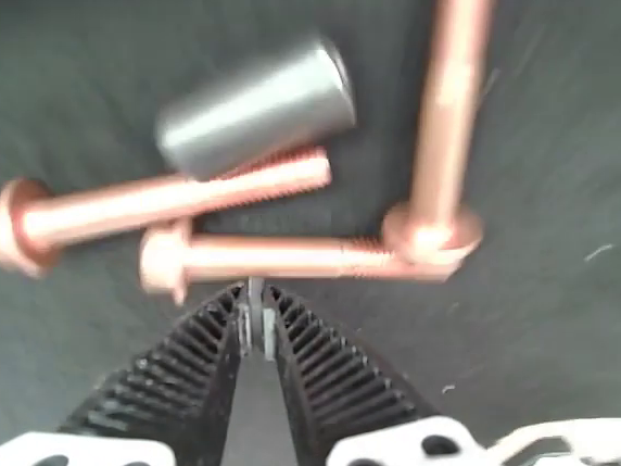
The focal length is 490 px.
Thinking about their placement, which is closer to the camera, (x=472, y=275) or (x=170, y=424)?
(x=170, y=424)

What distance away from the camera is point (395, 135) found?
0.376 feet

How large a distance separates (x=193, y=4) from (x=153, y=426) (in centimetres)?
8.0

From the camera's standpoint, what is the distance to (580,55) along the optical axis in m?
0.103

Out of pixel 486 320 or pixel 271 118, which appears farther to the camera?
pixel 486 320

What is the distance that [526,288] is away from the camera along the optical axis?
0.461ft

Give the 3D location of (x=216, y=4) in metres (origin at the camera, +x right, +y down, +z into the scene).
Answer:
(-0.019, -0.046, 0.099)

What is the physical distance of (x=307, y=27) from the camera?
0.331 feet

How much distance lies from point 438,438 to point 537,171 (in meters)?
0.070

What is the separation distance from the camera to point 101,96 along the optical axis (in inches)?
4.39

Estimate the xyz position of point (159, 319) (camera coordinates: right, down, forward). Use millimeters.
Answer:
(-47, 27, 154)

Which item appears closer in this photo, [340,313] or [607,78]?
[607,78]

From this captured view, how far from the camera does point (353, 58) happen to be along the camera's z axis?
0.342ft

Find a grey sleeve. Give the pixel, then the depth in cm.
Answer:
(256,108), 10.0 cm

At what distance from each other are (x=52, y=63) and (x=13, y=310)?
0.086 m

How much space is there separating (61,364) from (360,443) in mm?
133

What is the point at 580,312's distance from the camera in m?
0.145

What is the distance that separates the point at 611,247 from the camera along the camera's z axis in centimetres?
13.0
